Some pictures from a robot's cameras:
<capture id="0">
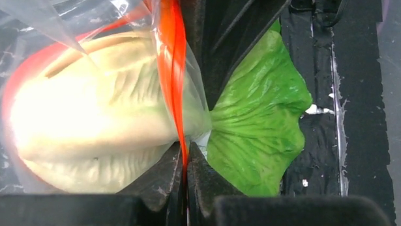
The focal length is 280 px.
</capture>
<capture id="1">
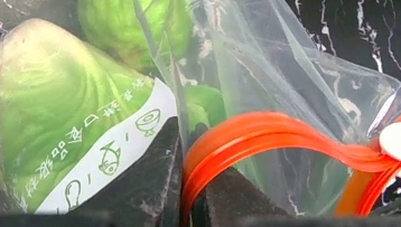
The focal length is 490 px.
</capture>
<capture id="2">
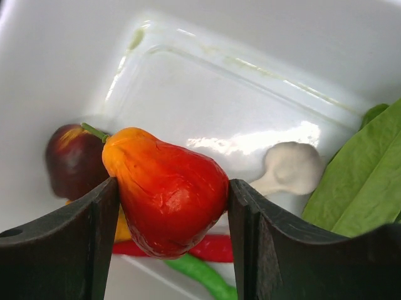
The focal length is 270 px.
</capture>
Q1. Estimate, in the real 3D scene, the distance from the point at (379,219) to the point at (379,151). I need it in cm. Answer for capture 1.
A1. 12.4

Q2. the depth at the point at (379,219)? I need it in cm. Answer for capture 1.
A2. 3.5

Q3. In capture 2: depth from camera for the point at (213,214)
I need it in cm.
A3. 13.1

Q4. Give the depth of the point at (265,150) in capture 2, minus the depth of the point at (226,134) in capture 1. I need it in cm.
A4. 19.3

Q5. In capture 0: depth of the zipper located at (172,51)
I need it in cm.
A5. 11.8

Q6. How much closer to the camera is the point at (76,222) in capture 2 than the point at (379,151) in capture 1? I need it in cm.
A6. 6.7

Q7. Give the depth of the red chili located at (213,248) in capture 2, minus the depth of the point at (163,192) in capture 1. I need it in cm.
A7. 20.1

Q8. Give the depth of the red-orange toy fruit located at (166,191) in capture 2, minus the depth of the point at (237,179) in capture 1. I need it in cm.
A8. 2.6

